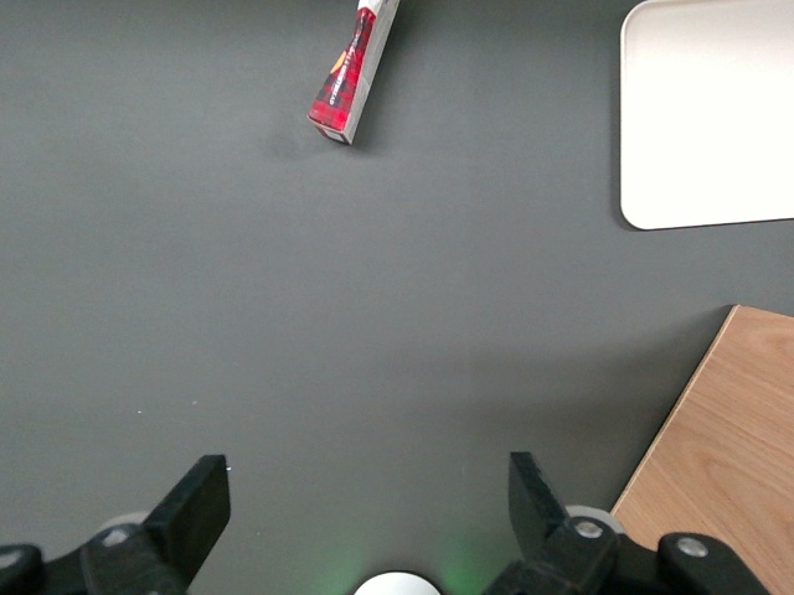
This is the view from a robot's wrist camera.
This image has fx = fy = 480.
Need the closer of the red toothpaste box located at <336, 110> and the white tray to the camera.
The red toothpaste box
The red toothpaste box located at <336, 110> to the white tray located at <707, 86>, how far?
17.7 inches
